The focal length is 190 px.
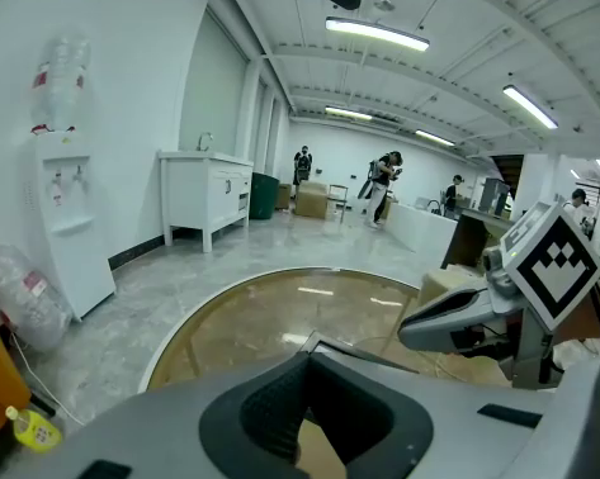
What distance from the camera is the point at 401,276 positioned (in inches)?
64.13

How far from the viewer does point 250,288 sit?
1.277 feet

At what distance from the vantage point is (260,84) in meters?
3.228

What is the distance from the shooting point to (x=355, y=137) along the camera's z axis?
5.062 m

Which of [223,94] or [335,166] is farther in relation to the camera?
[335,166]

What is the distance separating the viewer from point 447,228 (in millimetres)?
2329

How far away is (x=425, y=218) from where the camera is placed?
2359 mm

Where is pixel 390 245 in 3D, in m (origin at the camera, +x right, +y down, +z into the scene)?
(1.333, 0.068, 2.650)

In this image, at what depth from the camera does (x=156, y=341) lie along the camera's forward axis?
24.94 inches

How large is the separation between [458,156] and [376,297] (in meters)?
6.807

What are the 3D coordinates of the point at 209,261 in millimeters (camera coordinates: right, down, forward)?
(-700, 163, 1395)

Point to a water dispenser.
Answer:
(71, 227)

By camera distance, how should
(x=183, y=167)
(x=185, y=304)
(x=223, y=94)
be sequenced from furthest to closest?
(x=223, y=94), (x=183, y=167), (x=185, y=304)

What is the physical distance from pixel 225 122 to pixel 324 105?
336.4cm

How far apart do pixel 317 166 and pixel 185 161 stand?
4.534 meters

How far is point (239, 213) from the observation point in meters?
2.098

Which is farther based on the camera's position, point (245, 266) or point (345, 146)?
point (345, 146)

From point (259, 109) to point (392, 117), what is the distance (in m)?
3.362
